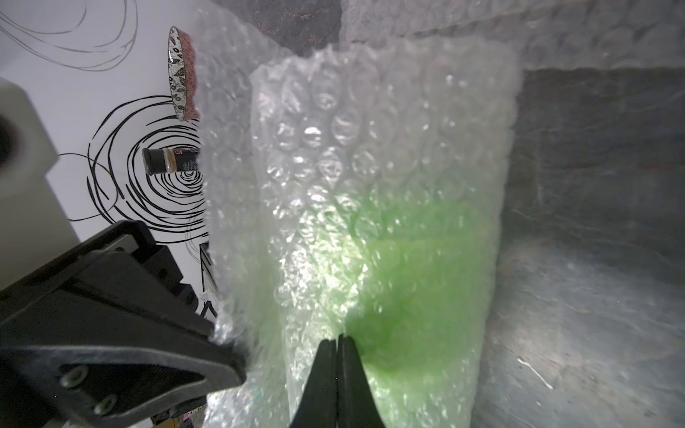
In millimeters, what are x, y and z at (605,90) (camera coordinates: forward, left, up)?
(89, -101, 43)

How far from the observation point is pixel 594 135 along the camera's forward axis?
93mm

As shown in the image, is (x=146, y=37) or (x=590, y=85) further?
(x=146, y=37)

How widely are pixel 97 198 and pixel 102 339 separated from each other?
55.0 cm

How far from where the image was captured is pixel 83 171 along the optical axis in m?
0.452

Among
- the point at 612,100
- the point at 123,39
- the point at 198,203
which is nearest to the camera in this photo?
the point at 612,100

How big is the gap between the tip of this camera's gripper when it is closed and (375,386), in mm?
22

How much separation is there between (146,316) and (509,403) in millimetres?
186

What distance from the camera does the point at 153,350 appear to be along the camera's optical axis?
0.097m

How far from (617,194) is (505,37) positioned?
0.075m

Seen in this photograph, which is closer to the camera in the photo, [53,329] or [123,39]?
[53,329]

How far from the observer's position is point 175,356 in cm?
9.9

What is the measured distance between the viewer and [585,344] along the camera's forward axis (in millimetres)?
103

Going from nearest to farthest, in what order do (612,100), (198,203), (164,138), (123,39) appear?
(612,100)
(123,39)
(164,138)
(198,203)

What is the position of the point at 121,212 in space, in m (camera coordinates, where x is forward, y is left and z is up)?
(0.511, 0.458, 0.002)

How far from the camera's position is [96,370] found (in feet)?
0.344

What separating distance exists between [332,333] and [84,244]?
0.116 metres

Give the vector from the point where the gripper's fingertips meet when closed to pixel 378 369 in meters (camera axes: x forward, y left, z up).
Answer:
(0.000, -0.016, -0.007)

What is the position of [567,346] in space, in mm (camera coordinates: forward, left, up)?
(108, -105, -56)

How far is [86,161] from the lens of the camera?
45.0 cm

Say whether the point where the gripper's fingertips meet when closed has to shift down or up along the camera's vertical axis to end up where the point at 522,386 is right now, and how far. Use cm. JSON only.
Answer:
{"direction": "down", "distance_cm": 3.3}

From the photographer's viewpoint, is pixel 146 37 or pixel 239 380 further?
pixel 146 37

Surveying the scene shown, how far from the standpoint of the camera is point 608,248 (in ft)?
0.310

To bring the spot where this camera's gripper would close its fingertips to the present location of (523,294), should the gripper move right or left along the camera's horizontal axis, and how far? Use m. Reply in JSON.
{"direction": "right", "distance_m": 0.092}

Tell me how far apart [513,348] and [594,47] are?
12.8 centimetres

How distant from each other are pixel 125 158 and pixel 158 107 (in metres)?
0.117

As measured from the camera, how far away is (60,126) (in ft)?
1.356
